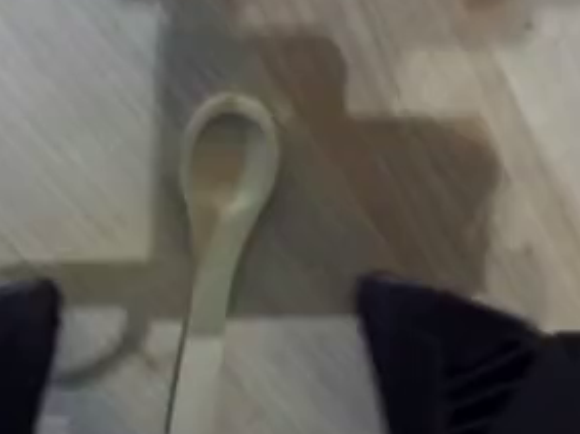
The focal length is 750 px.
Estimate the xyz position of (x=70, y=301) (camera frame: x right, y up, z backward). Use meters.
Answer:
(-0.061, -0.024, -0.202)

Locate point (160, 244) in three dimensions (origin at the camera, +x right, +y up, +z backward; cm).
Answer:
(-3.5, -0.7, -19.9)

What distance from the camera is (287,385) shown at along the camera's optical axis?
0.218 m

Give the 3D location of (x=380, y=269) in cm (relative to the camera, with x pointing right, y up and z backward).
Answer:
(2.4, -1.4, -20.8)

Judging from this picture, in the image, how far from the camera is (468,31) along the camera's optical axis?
7.36 inches

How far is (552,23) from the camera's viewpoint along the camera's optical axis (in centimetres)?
18.8

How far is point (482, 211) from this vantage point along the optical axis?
204mm

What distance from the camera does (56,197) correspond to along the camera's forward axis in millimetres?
191

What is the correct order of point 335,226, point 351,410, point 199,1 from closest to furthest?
point 199,1 → point 335,226 → point 351,410

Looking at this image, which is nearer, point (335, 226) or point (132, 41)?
point (132, 41)

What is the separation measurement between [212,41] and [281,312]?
0.076 metres

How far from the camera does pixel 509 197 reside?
0.204m

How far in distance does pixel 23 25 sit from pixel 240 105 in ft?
0.183

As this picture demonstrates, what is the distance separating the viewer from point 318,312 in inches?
8.29

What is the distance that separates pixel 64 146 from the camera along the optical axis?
0.612ft

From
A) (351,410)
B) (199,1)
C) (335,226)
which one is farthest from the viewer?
(351,410)

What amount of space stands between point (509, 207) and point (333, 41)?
2.55 inches

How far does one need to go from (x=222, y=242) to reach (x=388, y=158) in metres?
0.048

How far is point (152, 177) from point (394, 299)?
6.8 centimetres

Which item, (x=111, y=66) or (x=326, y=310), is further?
(x=326, y=310)

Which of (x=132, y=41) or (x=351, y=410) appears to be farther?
(x=351, y=410)

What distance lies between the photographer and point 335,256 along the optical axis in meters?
0.205
